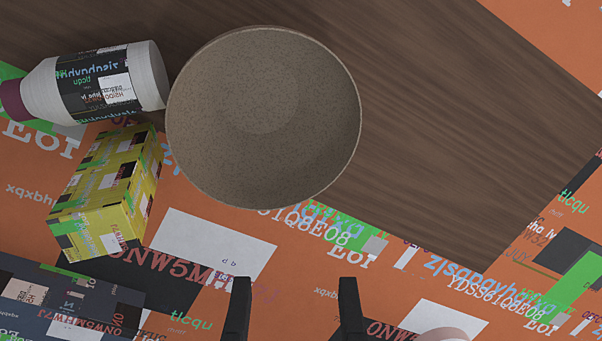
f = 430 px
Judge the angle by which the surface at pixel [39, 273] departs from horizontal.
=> 90 degrees.
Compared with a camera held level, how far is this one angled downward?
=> 60 degrees.
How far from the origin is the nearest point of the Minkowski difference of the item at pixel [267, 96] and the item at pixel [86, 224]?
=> 0.023 metres.
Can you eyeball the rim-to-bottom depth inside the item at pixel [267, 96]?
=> 0.065 metres.
